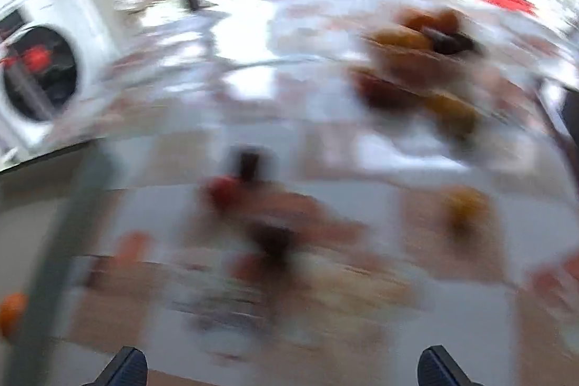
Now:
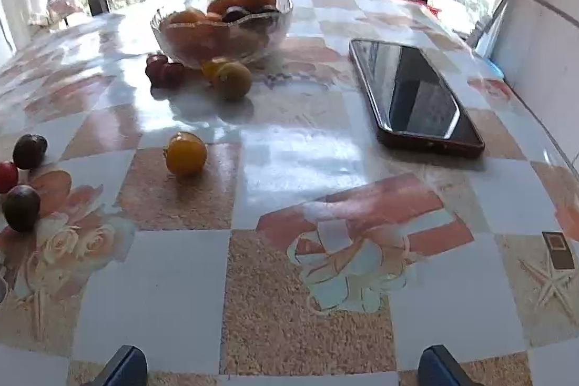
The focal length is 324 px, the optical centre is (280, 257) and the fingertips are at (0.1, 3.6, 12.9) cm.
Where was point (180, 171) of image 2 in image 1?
[456, 220]
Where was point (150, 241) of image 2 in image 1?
[451, 293]
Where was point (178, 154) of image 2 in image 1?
[468, 207]
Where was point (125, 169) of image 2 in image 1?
[390, 206]
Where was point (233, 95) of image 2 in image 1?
[462, 133]
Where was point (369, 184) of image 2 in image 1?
out of view
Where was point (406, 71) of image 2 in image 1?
out of view
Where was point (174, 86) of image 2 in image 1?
[393, 108]
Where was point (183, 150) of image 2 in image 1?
[468, 203]
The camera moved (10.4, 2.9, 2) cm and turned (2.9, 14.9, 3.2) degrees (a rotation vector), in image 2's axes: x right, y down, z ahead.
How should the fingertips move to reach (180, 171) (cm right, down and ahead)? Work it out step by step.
Same point in image 1: (456, 220)
Lens distortion: too large to triangulate
Depth: about 15.3 cm
Right of the camera: about -5.1 cm
Down from the camera: about -4.3 cm
Offset = (right, down, depth) - fingertips = (-5.1, -4.3, 15.3) - (0.1, 3.6, 12.9) = (-5.2, -7.9, 2.4) cm
Would closing now pinch that exact spot? no
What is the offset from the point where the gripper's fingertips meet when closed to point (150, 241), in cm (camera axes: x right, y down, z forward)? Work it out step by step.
Same point in image 1: (451, 293)
Lens distortion: too large to triangulate
Depth: about 14.1 cm
Right of the camera: about -6.0 cm
Down from the camera: about -0.7 cm
Offset = (right, down, depth) - fingertips = (-6.0, -0.7, 14.1) - (0.1, 3.6, 12.9) = (-6.1, -4.3, 1.2) cm
Would closing now pinch that exact spot? no
